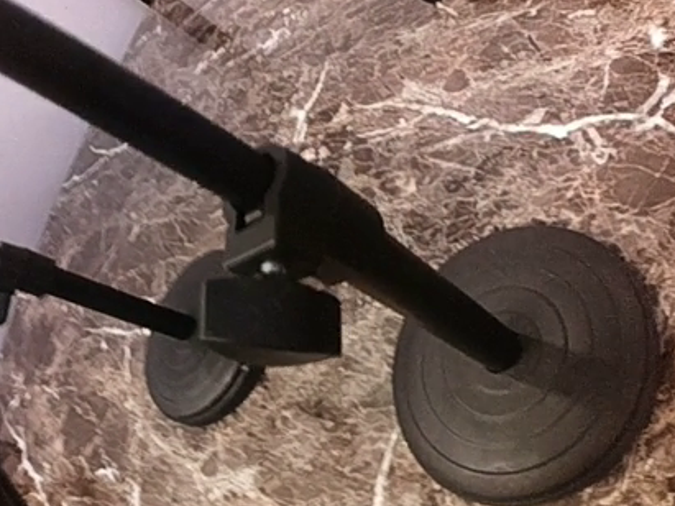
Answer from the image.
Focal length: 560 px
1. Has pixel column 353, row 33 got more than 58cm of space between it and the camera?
No
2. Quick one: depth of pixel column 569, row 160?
23.8cm
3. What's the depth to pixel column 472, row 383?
20.6cm
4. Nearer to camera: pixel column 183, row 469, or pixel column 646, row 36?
Pixel column 646, row 36
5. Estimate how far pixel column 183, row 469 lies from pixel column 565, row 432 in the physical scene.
23.3cm
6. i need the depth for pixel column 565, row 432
17.7cm
